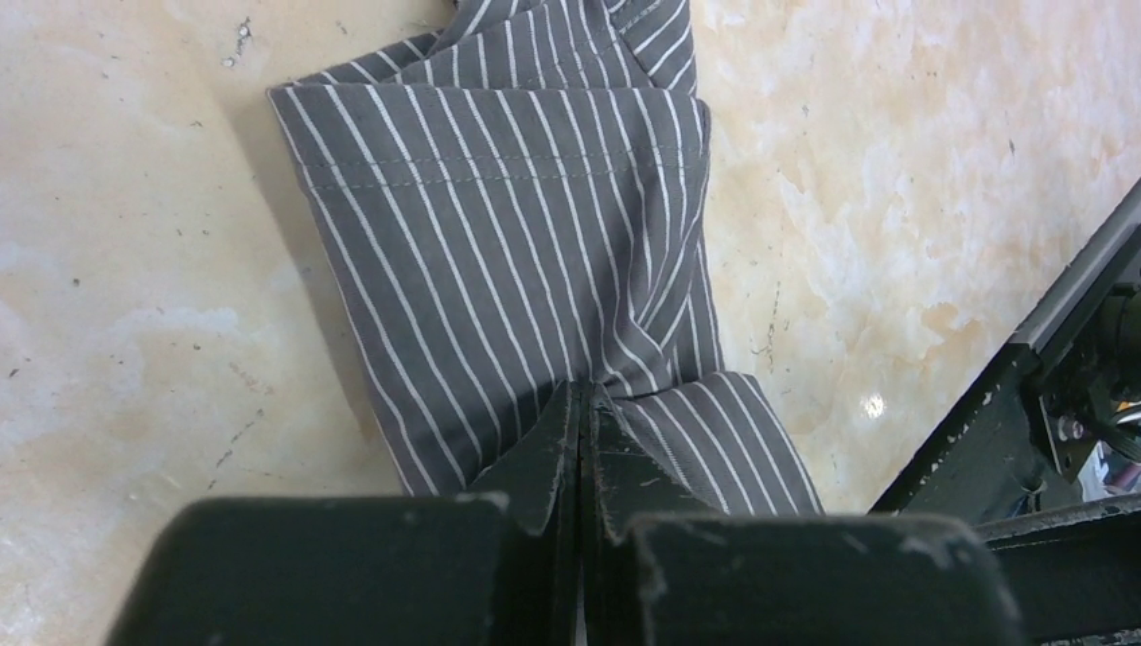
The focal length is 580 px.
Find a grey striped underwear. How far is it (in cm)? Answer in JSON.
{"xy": [501, 141], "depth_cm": 13.5}
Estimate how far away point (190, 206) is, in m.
0.114
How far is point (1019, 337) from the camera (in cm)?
30.2
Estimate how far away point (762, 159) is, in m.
0.198
